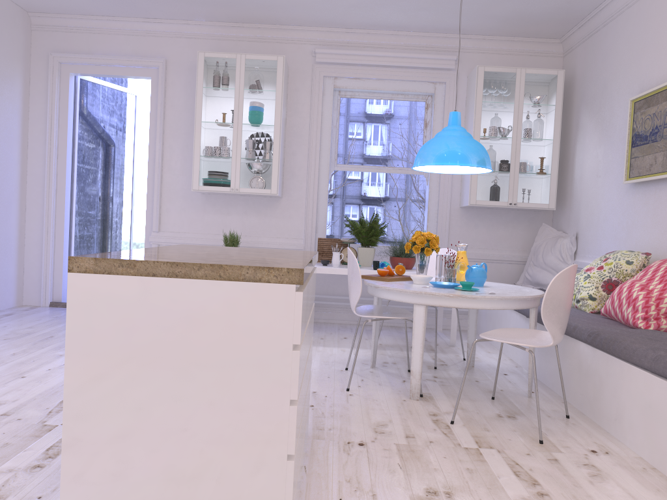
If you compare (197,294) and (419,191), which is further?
(419,191)

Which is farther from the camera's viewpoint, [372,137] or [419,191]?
[419,191]

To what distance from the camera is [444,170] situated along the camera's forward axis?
4.35 metres

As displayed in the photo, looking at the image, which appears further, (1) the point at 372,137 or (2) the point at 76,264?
(1) the point at 372,137

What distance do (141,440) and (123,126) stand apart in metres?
5.75

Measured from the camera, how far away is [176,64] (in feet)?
19.0

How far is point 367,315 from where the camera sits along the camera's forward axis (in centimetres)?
360

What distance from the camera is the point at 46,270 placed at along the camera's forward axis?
231 inches

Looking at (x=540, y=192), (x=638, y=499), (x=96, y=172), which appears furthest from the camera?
(x=96, y=172)

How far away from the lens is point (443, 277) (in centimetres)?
392

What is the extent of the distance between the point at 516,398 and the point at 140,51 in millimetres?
4802

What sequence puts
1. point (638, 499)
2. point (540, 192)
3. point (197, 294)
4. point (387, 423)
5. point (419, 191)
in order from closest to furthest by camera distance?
point (197, 294)
point (638, 499)
point (387, 423)
point (540, 192)
point (419, 191)

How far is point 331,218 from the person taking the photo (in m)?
9.19

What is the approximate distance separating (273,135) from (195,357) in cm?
407

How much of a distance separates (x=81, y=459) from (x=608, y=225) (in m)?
4.25

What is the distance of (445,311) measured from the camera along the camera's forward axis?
5.88 metres

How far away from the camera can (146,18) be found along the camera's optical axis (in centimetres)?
571

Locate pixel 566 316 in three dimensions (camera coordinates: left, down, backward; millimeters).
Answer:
(-1151, 330, -2855)

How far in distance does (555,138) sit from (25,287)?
5442 millimetres

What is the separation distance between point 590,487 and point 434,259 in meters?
2.54

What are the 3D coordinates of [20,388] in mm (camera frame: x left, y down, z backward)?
(1692, 752, -3123)

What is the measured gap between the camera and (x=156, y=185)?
5.83 meters

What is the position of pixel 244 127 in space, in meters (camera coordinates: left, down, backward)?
(0.84, -1.15, -5.43)
